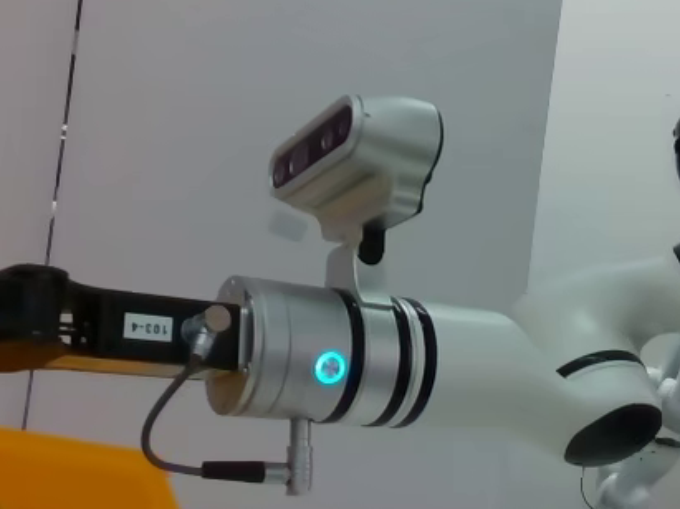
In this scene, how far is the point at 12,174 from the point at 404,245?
1.016ft

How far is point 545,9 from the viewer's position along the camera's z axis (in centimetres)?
80.3

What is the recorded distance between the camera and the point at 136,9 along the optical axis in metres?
0.849

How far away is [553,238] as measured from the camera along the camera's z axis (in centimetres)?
225.6

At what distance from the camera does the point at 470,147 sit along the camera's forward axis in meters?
0.806

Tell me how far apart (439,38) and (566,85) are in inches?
60.16

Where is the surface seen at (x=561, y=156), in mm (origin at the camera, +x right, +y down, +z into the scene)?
(500, -222, 2257)

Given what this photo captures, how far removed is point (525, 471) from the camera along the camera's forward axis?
7.435 feet

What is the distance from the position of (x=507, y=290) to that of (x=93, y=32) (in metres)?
0.402

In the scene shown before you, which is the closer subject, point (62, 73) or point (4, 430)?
point (4, 430)

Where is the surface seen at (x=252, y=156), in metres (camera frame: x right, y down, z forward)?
(-0.072, -0.081, 0.834)

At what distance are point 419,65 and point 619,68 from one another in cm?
156.6

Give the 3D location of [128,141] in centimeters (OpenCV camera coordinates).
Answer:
(-17.5, -9.4, 85.0)

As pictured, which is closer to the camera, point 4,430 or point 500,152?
point 4,430

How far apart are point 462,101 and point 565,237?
4.938 ft

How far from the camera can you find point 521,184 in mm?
799

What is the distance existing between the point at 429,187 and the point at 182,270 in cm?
21.5

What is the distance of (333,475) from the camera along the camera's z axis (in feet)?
2.649

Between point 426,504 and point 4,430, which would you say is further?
point 426,504

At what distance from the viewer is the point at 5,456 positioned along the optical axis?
52.9 cm

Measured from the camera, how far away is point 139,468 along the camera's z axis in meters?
0.514
